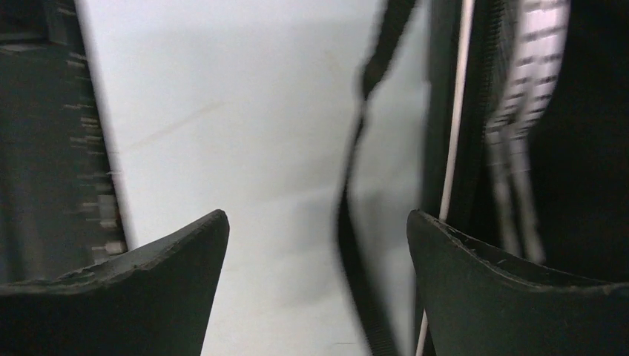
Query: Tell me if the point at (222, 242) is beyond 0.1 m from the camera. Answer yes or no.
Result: Yes.
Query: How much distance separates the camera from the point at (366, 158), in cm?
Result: 25 cm.
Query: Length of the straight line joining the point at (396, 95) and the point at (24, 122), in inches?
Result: 10 in.
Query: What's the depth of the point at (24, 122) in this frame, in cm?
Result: 18 cm.
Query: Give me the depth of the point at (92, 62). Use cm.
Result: 21 cm.
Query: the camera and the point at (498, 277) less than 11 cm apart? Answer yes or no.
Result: Yes.
